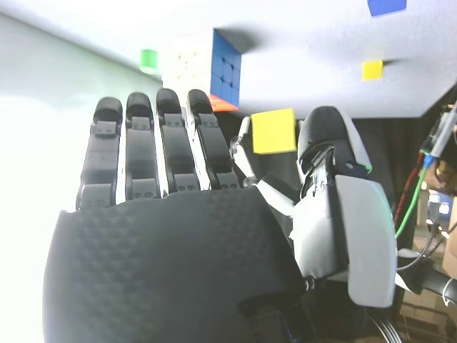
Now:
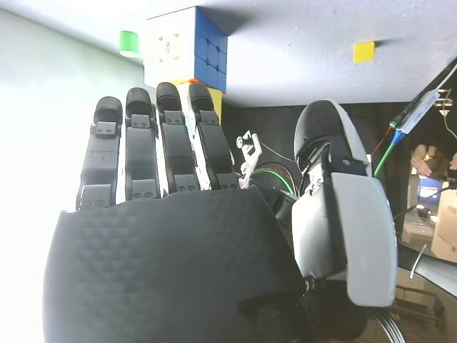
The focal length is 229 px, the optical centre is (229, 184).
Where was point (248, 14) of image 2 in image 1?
[261, 34]
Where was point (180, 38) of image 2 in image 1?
[197, 57]
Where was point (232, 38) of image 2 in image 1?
[245, 57]
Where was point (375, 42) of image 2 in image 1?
[383, 61]
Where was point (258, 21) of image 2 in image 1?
[270, 40]
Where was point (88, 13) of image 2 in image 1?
[113, 32]
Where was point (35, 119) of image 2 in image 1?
[59, 129]
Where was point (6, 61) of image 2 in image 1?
[36, 75]
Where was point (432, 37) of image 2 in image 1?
[439, 57]
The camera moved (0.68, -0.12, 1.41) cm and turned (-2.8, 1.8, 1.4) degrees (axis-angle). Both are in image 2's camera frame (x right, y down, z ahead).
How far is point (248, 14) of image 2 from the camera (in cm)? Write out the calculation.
Match in image 1: (261, 34)
Lens distortion: too large to triangulate
Estimated depth ≈ 33.2 cm
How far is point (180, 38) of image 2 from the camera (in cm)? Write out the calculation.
Match in image 1: (197, 57)
Lens distortion: small
With the camera's turn undone = (197, 57) rotated by (2.8, -1.8, -1.4) degrees = (185, 42)
Shift in x = 185 − 180 = 5 px, too small to triangulate
Estimated depth ≈ 32.7 cm
